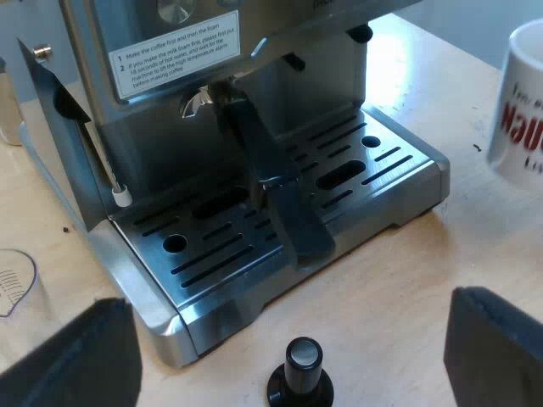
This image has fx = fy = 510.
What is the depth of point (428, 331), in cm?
43.1
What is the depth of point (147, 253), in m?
0.409
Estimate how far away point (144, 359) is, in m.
0.407
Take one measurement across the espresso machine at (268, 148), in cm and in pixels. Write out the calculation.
Real size: about 33.3 cm
Edge pixels: (56, 192), (395, 123)
Size in pixels = sqrt((395 - 56)^2 + (192 - 123)^2) = 346 px
